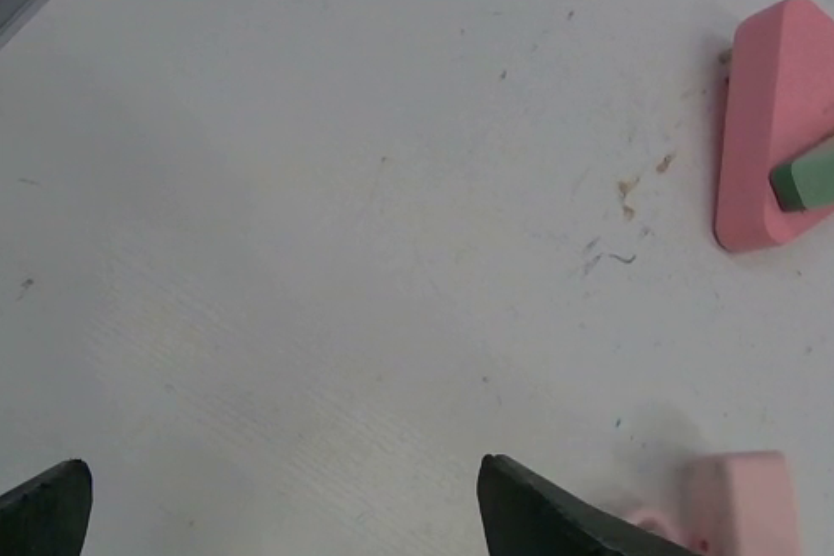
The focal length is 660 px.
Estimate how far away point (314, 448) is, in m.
0.310
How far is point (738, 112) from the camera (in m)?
0.366
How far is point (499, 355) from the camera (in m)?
0.337
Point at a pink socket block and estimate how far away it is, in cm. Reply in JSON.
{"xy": [739, 494], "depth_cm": 34.6}
